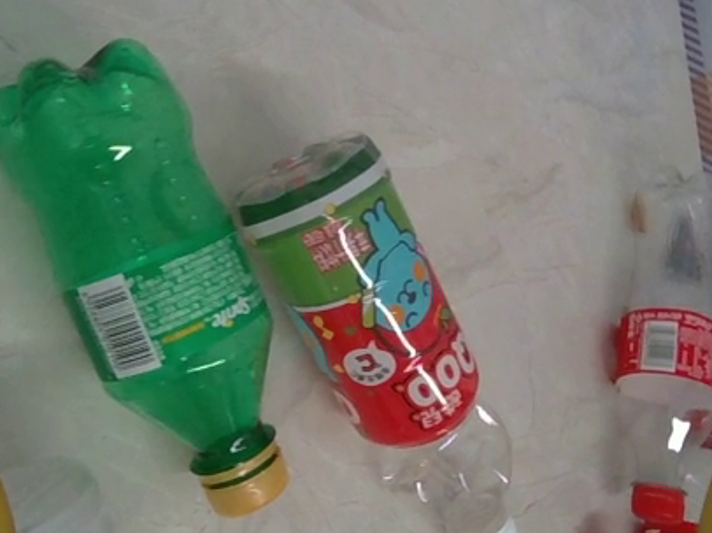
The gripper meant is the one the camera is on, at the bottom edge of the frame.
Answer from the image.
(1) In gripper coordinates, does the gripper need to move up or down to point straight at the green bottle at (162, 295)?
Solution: Down
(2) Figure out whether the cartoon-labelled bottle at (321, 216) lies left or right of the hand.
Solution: Left
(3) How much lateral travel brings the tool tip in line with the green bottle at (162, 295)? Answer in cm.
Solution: 5.7 cm left
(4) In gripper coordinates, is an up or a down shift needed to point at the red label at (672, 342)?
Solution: Down
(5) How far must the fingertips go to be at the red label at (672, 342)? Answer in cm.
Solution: 39.5 cm
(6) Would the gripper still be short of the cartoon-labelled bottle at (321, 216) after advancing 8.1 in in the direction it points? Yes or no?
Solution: No
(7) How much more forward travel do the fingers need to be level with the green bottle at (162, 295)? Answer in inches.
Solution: 4.5 in
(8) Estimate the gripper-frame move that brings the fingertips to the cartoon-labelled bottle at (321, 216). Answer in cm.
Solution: 1.0 cm left, 2.4 cm down, 15.7 cm forward
